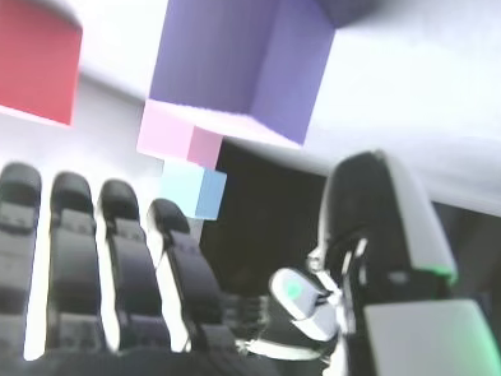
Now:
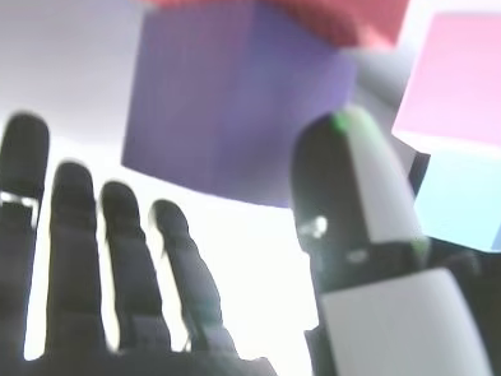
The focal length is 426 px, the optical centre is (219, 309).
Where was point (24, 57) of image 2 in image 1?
out of view
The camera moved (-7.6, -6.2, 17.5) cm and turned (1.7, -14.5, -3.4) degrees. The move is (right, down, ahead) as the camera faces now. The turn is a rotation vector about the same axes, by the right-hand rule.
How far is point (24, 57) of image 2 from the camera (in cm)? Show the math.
Same point in image 1: out of view, so can't triangulate
Depth ≈ 26.0 cm
